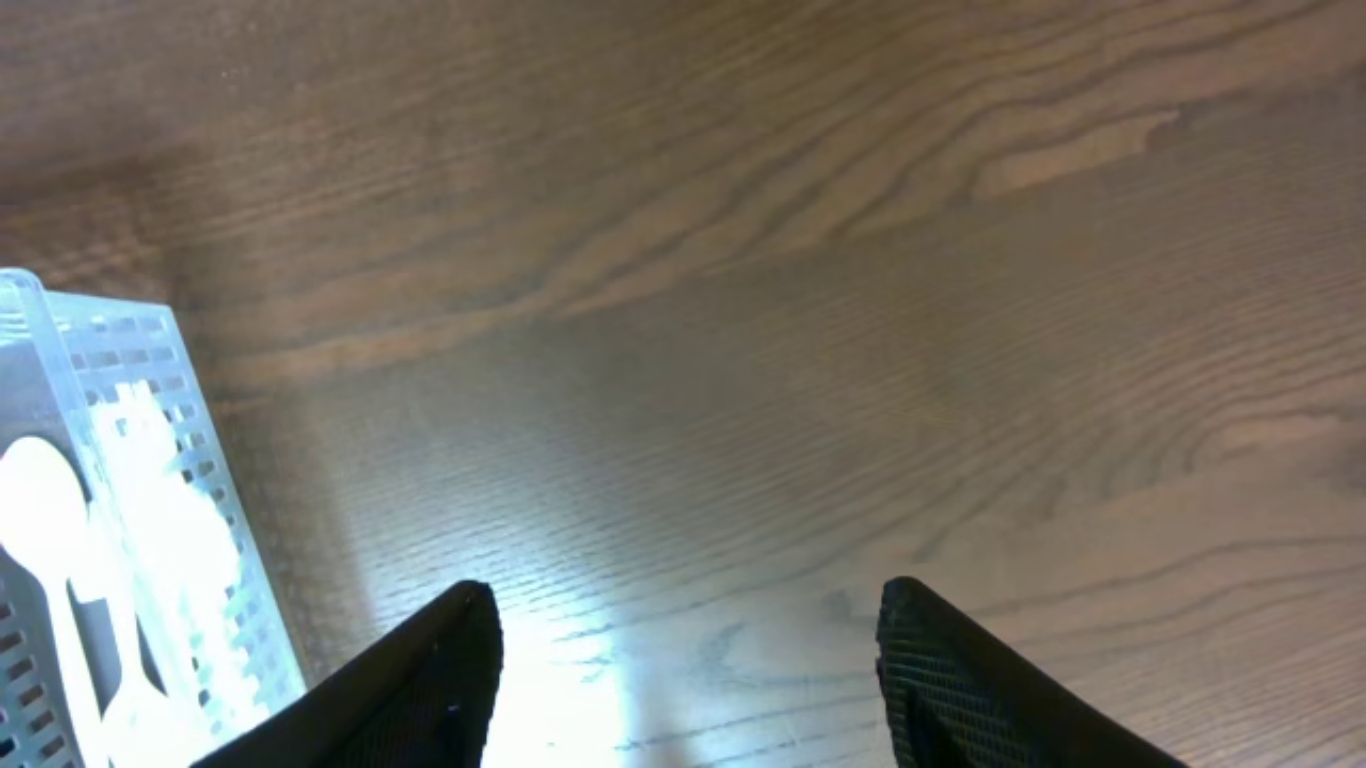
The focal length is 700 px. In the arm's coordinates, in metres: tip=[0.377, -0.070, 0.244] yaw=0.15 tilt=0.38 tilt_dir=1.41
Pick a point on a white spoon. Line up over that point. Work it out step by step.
White spoon: at (39, 487)
Where the gripper would land: (616, 417)
Offset right in the picture ≈ -0.268 m
Offset up in the picture ≈ -0.030 m
Picture right, in the arm's axes = (cos(yaw), sin(yaw)) = (cos(0.15), sin(0.15)) = (0.989, 0.149)
Picture up, in the arm's axes = (-sin(yaw), cos(yaw)) = (-0.149, 0.989)
Move = offset right · picture right + offset up · picture up = -0.268 · (0.989, 0.149) + (-0.030) · (-0.149, 0.989) = (-0.261, -0.070) m
New position = tip + move = (0.377, -0.070) + (-0.261, -0.070) = (0.116, -0.140) m
Distance to move = √((-0.261)² + (-0.070)²) = 0.270 m
Lined up to begin with (within 0.02 m)? 0.270 ≥ 0.02, so no
